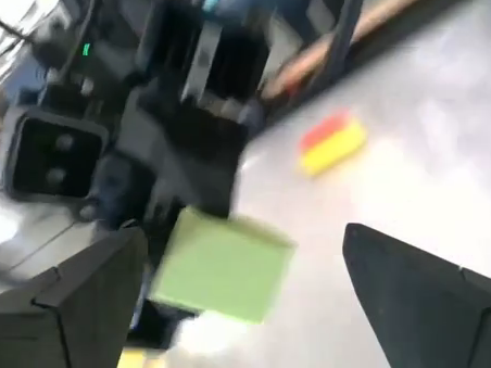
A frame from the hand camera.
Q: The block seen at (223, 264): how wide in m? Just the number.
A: 0.038
